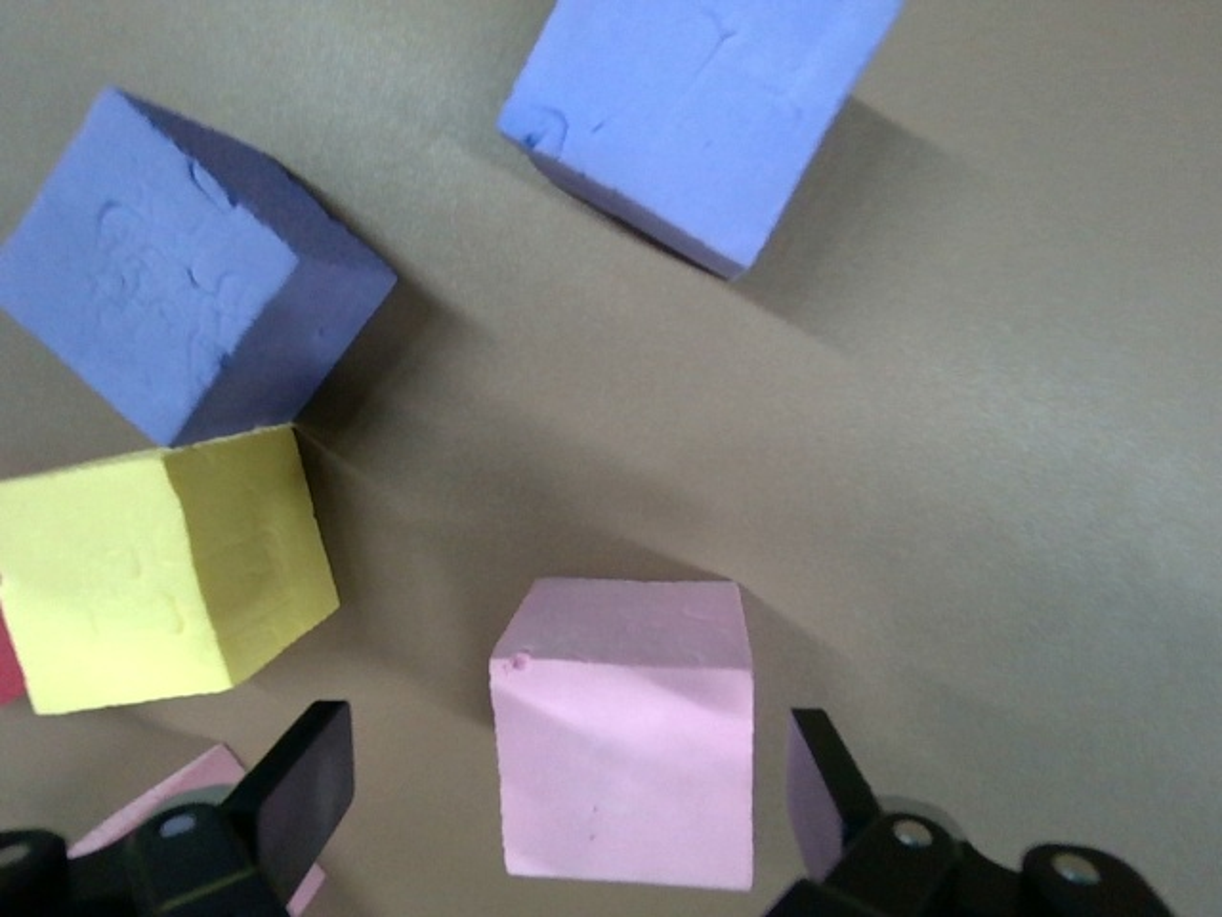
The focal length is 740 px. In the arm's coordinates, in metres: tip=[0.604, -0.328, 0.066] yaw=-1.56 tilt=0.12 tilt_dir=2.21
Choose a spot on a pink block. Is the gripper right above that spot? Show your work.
Pink block: pixel (623, 738)
Going straight down, the gripper lands at: (577, 723)
Error right in the image ≈ 0.011 m
Error up in the image ≈ -0.003 m
Image right, in the arm's axes = (cos(yaw), sin(yaw)) = (cos(-1.56), sin(-1.56)) = (0.011, -1.000)
Image up, in the arm's axes = (-sin(yaw), cos(yaw)) = (1.000, 0.011)
Move = error right × image right + error up × image up = 0.011 × (0.011, -1.000) + (-0.003) × (1.000, 0.011) = (-0.003, -0.011) m
Goal = tip + move = (0.604, -0.328) + (-0.003, -0.011) = (0.601, -0.339) m
Length of the move = √((-0.003)² + (-0.011)²) = 0.011 m
Lined up (within 0.02 m)? 0.011 < 0.02, so yes
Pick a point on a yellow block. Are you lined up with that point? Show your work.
Yellow block: pixel (163, 572)
Going straight down, the gripper lands at: (577, 723)
Error right in the image ≈ -0.105 m
Error up in the image ≈ 0.034 m
Image right, in the arm's axes = (cos(yaw), sin(yaw)) = (cos(-1.56), sin(-1.56)) = (0.011, -1.000)
Image up, in the arm's axes = (-sin(yaw), cos(yaw)) = (1.000, 0.011)
Move = error right × image right + error up × image up = -0.105 × (0.011, -1.000) + 0.034 × (1.000, 0.011) = (0.033, 0.105) m
Goal = tip + move = (0.604, -0.328) + (0.033, 0.105) = (0.637, -0.223) m
Length of the move = √(0.033² + 0.105²) = 0.110 m
Lined up (within 0.02 m)? 0.110 ≥ 0.02, so no
